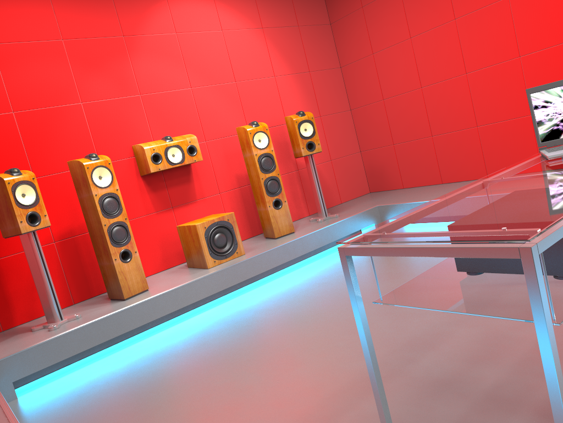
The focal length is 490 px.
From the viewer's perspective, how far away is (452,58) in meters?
4.59

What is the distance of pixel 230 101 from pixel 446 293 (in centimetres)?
371

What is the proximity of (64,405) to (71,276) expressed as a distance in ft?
4.63

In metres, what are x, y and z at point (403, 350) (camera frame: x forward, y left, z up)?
(2.16, -0.54, -0.61)

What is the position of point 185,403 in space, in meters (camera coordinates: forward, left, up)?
(2.19, 0.43, -0.86)

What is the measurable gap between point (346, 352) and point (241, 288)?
1.79 m

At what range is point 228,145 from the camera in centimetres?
467

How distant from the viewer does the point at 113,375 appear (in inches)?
109

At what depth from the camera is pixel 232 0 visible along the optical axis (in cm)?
480

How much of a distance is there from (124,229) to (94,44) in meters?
1.61

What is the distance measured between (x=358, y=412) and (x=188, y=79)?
3500 millimetres

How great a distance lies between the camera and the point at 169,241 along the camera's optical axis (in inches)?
167

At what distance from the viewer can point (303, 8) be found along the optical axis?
5.36m

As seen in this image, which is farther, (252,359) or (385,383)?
(252,359)

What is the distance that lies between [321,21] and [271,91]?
1.17 meters

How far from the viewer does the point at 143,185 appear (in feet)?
13.6

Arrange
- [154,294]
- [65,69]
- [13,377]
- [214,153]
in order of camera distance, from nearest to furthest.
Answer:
[13,377] < [154,294] < [65,69] < [214,153]

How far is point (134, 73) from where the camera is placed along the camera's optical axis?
415cm

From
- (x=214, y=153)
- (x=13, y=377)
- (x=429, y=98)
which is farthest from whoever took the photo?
(x=429, y=98)

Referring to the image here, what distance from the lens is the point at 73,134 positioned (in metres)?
3.82

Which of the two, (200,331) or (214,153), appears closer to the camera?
(200,331)

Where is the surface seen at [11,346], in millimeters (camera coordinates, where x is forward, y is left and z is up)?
(2974, 1648, -823)
